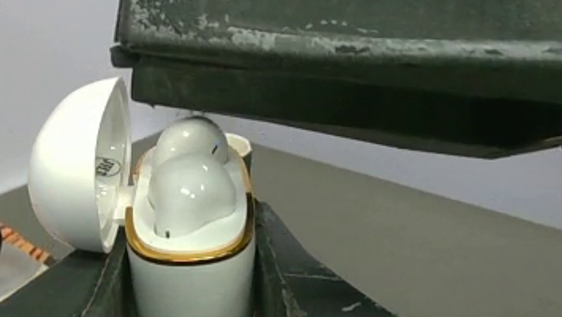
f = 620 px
1. Hey, is the small white earbud at <190, 195> within 9 cm of your fingertips right now?
Yes
2. How far are you from the small white charging case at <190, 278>? Measure from the fingertips. Answer in cm. Reply in plain English.
Roughly 4.6 cm.
